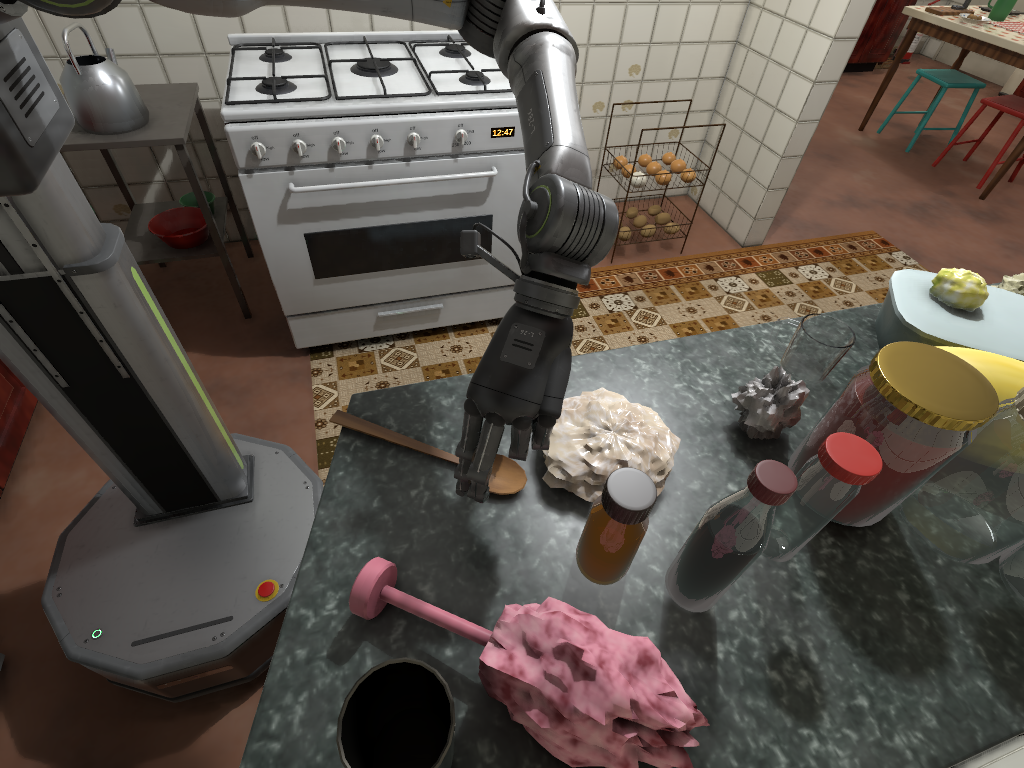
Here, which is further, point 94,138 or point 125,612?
point 94,138

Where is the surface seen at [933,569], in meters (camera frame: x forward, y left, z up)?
(0.598, -0.481, -0.212)

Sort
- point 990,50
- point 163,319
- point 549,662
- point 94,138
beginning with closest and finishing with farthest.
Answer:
point 549,662, point 163,319, point 94,138, point 990,50

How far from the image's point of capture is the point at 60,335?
0.833 metres

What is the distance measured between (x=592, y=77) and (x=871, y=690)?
2.529 meters

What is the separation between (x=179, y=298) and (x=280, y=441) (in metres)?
0.931

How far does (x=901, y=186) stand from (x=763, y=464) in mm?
3862

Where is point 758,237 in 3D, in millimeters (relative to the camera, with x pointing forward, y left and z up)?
(2653, -1248, 742)

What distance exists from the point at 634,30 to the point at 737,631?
2.535 metres

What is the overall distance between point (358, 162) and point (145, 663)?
132.4 centimetres

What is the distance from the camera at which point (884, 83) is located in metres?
3.641

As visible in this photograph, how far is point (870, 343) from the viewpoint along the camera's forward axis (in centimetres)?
86.5

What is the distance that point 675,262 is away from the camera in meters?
2.541

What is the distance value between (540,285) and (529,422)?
0.128 metres

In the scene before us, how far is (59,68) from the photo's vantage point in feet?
5.984

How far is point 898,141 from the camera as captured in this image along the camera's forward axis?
12.417 ft

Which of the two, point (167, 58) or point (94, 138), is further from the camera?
point (167, 58)

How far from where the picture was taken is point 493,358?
1.631 feet

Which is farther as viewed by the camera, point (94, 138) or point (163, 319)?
point (94, 138)

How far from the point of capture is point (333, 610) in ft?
1.736

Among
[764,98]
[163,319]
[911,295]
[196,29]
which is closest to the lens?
[911,295]

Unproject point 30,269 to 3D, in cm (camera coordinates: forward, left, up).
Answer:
(75.5, 69.4, 16.5)

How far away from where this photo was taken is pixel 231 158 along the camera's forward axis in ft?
7.173
